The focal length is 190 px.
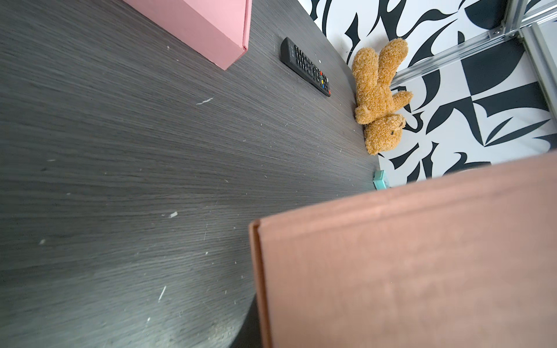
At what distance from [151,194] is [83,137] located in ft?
0.190

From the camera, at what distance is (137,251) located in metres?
0.150

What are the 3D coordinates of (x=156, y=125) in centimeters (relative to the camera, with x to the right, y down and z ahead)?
(-11.7, -3.4, 17.6)

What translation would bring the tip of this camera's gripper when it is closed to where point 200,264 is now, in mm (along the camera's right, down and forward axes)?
(-79, 36, 88)

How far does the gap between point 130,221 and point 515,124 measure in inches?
35.51

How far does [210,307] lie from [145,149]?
14.6cm

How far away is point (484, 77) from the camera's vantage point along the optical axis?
2.045 feet

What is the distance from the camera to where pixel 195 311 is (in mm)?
172

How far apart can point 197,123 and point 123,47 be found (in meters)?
0.080

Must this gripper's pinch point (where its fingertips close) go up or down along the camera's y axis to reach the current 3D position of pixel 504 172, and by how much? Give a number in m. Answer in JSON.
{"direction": "up", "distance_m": 0.049}

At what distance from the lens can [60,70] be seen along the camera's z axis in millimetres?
136

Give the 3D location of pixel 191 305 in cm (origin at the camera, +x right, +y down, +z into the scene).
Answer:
(-8.3, 11.4, 17.0)

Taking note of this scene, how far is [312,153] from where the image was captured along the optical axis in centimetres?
37.2

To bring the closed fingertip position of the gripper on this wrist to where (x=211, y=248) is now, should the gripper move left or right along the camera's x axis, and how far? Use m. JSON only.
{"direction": "left", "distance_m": 0.072}

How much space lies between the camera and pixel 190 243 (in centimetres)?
17.9

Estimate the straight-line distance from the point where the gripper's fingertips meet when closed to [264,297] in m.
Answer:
0.045

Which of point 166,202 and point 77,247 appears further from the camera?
point 166,202

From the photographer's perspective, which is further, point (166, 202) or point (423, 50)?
point (423, 50)

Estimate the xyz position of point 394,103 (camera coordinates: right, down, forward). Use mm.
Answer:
(355, -189, 632)

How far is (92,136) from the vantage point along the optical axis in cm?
14.2

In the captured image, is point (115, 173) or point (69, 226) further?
point (115, 173)

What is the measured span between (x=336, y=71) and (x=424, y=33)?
0.325m

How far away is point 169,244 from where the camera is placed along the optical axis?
166 mm

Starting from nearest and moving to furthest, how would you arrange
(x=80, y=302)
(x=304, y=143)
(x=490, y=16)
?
1. (x=80, y=302)
2. (x=304, y=143)
3. (x=490, y=16)

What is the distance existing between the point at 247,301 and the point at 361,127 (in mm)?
586

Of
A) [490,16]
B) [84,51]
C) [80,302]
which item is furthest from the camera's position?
[490,16]

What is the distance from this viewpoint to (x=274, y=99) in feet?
1.032
